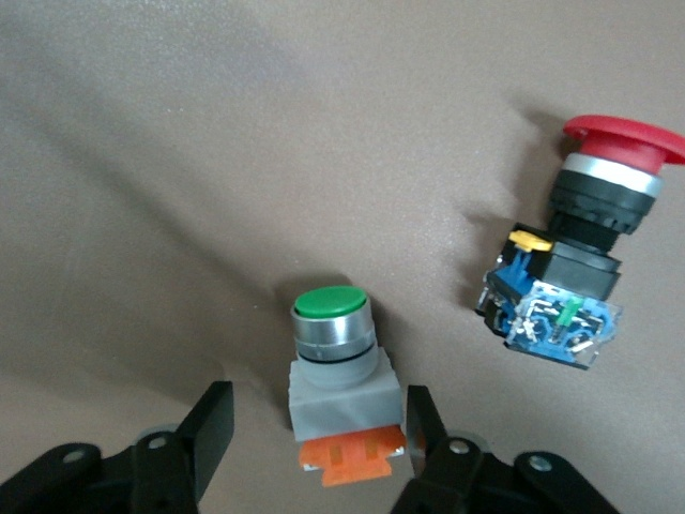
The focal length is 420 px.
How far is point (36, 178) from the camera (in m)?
0.132
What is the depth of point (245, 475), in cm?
16.8
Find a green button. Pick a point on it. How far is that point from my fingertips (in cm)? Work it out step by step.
Where the fingertips would meet: at (319, 418), depth: about 16.4 cm
Green button: at (336, 300), depth: about 13.4 cm
Ahead = object depth - fingertip depth = 13.4 - 16.4 = -3.0 cm
Right of the fingertips: about 0.7 cm
Down from the fingertips: about -5.0 cm
Straight-line distance = sqrt(ahead^2 + right^2 + down^2) = sqrt((-3.0)^2 + 0.7^2 + (-5.0)^2) = 5.9 cm
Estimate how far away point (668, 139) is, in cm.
11.4
